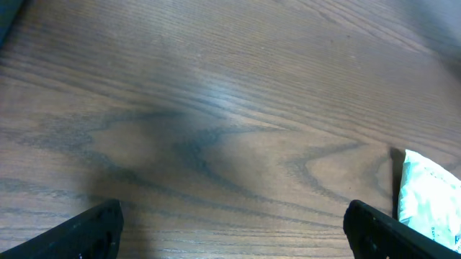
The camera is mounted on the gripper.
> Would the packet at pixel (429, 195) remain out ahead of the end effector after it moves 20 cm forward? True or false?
False
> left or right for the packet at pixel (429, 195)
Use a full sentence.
In the photo, the packet at pixel (429, 195) is found to the right of the gripper.
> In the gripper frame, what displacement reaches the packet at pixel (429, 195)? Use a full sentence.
In the tool frame, the offset from the fingertips to the packet at pixel (429, 195) is 21.6 cm to the right, 10.3 cm down and 12.6 cm forward.
